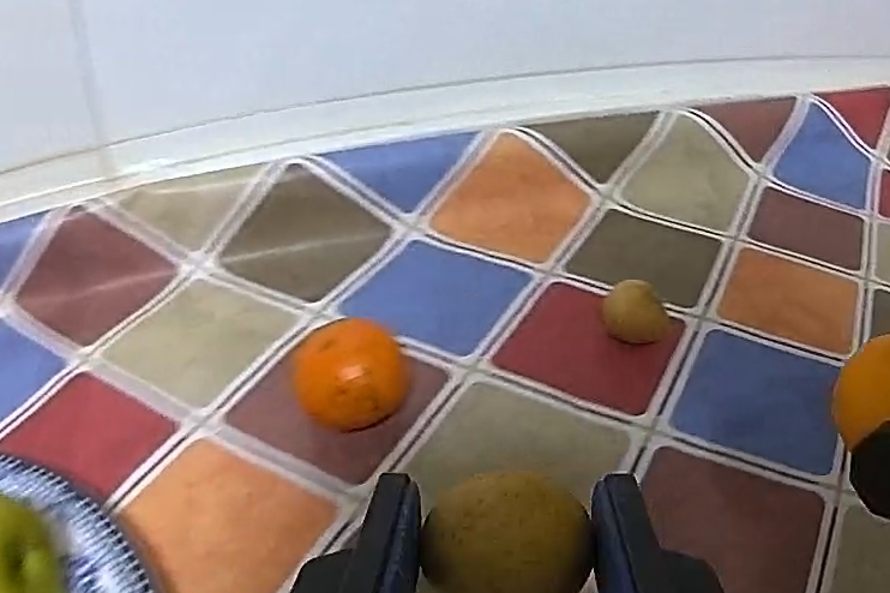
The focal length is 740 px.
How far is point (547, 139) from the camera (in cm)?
38.3
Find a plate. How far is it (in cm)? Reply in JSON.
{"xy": [119, 562], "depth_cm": 20.0}
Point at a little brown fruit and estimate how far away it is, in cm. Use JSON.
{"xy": [635, 312], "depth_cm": 30.2}
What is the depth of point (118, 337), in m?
0.302
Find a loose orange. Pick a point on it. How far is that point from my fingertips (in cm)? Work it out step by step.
Where the fingertips would meet: at (503, 500), depth ≈ 13.1 cm
Loose orange: at (349, 372), depth ≈ 25.2 cm
Forward = object depth - fingertip depth = 25.2 - 13.1 = 12.1 cm
Right of the fingertips ≈ -5.4 cm
Down from the fingertips ≈ -1.2 cm
Distance = √(forward² + right² + down²) = √(12.1² + (-5.4)² + (-1.2)²) = 13.3 cm
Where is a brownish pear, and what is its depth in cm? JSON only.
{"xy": [505, 546], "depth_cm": 10.9}
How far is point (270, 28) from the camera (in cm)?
32.6
